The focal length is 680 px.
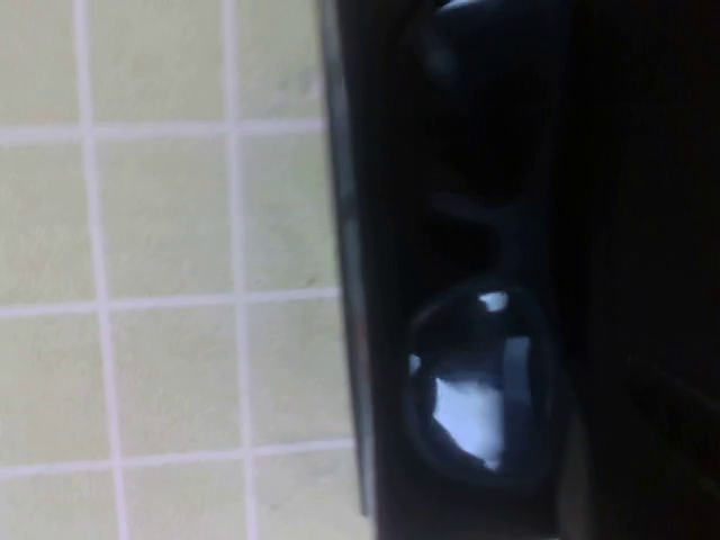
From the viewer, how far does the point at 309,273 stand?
0.211 m

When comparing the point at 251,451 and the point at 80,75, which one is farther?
the point at 251,451

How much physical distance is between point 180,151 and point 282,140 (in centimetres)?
3.0

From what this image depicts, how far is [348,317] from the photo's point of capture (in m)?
0.214

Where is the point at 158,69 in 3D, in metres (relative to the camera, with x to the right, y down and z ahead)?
(-0.057, -0.062, 0.198)

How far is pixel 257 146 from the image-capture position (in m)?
0.204

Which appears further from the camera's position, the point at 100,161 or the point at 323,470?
the point at 323,470

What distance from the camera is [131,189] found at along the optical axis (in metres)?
0.203

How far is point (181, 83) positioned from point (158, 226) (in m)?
0.042

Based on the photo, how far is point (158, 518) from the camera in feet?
0.723

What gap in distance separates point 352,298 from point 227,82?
74mm

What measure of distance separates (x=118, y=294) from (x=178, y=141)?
0.050 meters

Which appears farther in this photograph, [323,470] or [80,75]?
[323,470]

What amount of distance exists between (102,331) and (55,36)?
0.282 feet

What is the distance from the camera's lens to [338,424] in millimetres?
220

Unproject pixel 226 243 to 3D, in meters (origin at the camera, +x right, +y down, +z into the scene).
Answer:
(-0.040, -0.013, 0.208)

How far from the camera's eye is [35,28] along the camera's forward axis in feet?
0.632

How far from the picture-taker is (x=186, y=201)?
0.205m

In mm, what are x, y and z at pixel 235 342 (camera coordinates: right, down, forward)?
(-38, 18, 213)

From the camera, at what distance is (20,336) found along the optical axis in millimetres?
207
